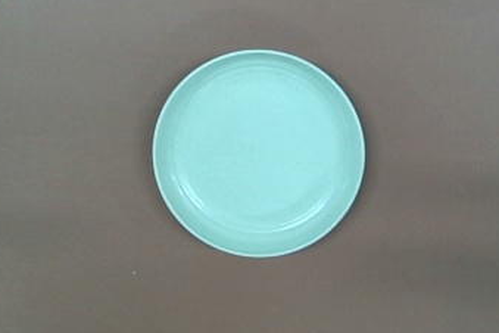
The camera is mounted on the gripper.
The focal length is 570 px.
For a 10 cm opening, is the green plate seen at (259, 153) narrow enough?
A: Yes
B: No
B

Depth of the green plate seen at (259, 153) from the viewer?
A: 223.9 cm
B: 111.4 cm
C: 55.4 cm
C

